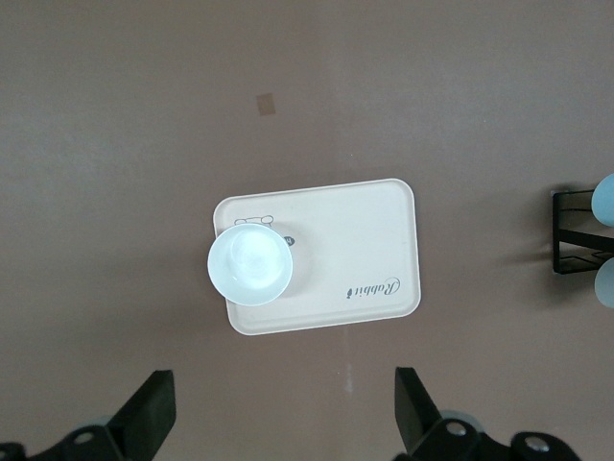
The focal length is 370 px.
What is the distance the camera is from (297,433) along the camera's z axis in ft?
2.05

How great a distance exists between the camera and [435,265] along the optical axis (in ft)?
1.94

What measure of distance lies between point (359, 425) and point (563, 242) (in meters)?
0.45

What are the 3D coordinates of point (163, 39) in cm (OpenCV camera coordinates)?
(-21.0, -27.9, 52.9)

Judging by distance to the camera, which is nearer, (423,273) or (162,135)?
(162,135)

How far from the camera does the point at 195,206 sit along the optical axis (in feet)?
1.86

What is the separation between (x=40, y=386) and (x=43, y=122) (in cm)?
41.8

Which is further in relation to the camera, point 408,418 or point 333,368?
point 333,368

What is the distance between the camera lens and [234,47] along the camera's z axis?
533mm

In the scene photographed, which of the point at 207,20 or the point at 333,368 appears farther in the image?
the point at 333,368

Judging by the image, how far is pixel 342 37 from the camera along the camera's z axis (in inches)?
21.11

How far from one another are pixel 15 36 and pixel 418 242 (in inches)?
25.89

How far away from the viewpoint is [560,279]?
0.60 m

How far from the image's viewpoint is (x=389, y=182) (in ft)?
1.86

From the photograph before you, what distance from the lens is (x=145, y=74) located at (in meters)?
0.54

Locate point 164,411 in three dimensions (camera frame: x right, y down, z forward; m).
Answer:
(-0.055, 0.067, 0.140)

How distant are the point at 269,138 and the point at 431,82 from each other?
0.26m

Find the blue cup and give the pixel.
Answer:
(606, 198)
